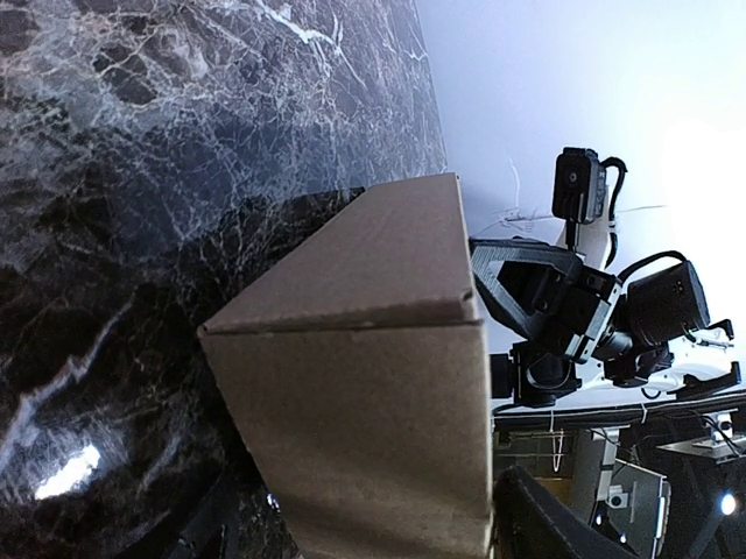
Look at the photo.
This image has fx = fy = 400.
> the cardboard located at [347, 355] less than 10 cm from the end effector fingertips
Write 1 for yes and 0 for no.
1
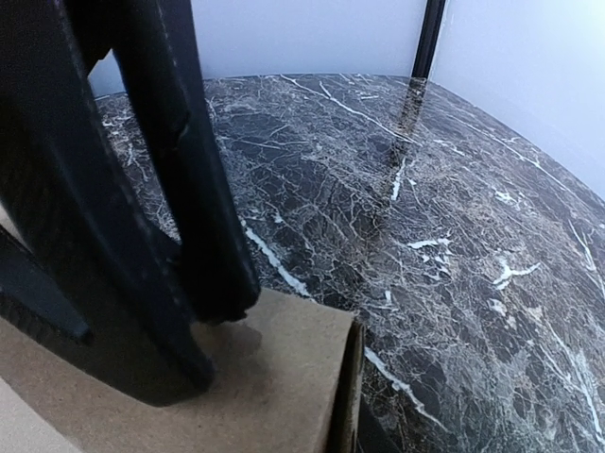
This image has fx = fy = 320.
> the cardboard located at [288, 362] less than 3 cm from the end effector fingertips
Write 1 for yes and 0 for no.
0
